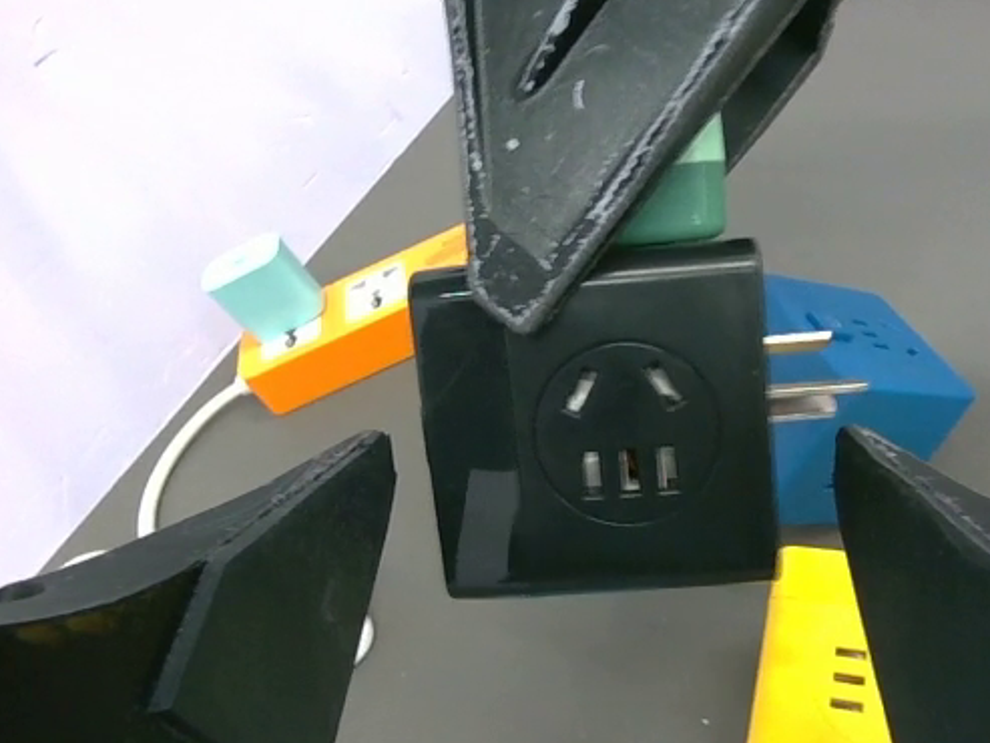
[request] Say whether the arm needs to shift left or right to align with the plug at pixel x=679, y=197.
(A) left
(B) right
[reply] B
[request] I'd like the distance from the camera to the plug at pixel x=679, y=197.
(A) 0.262 m
(B) 0.546 m
(C) 0.126 m
[reply] C
[request] How far off are the gripper fingertips from the black socket cube at pixel x=595, y=418?
(A) 0.059 m
(B) 0.096 m
(C) 0.022 m
(D) 0.036 m
[reply] C
